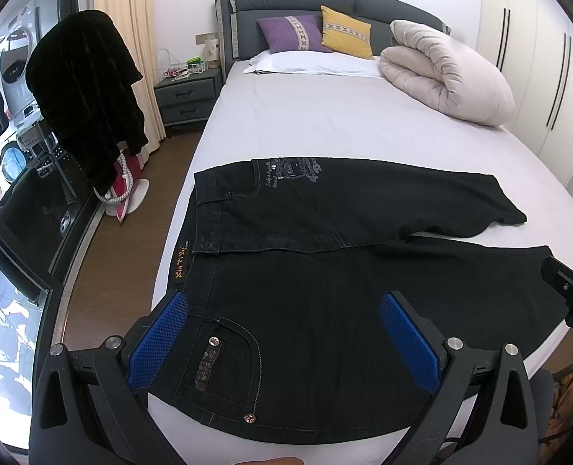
Input: Please give distance of the spot at pixel (247,299) from the orange-lettered label at (181,261).
Output: 0.144 meters
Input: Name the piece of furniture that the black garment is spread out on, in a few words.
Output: A bed with a white sheet
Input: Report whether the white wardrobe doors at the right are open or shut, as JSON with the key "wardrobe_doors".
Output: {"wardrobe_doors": "shut"}
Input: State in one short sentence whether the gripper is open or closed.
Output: The grippers in view are open.
